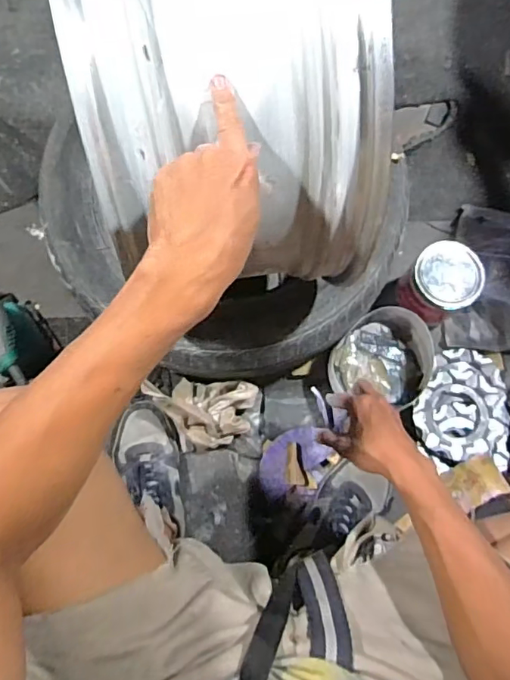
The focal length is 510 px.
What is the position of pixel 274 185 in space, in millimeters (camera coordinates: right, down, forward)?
(17, -138, 458)

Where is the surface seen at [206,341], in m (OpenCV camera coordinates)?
(-0.066, 0.002, 0.703)

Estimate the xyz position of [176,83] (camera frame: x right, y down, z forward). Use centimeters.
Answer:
(-6.2, -20.2, 40.3)

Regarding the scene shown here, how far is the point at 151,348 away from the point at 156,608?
0.270 metres

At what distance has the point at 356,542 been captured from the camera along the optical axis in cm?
58.6

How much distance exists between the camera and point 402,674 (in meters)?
0.452

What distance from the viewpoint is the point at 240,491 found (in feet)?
2.637

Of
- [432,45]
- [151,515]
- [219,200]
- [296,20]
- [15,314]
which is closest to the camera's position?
[219,200]

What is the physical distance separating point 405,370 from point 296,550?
1.056 feet

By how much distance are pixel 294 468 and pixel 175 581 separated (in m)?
0.334

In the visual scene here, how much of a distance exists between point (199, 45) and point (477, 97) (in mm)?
752

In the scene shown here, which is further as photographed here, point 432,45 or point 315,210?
point 432,45

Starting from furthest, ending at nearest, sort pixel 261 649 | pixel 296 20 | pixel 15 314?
pixel 15 314 > pixel 261 649 > pixel 296 20

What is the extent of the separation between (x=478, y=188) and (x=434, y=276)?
29.5 centimetres

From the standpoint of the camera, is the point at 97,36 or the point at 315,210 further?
the point at 315,210

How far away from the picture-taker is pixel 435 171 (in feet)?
3.052

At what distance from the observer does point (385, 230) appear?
73.6 centimetres

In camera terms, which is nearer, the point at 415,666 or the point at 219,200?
the point at 219,200

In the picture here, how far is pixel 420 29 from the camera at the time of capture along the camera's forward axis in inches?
39.61

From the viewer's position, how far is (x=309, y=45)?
0.396 meters

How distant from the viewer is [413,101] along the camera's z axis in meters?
0.965

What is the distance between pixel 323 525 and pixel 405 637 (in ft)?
0.808

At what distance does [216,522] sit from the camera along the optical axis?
0.798 m
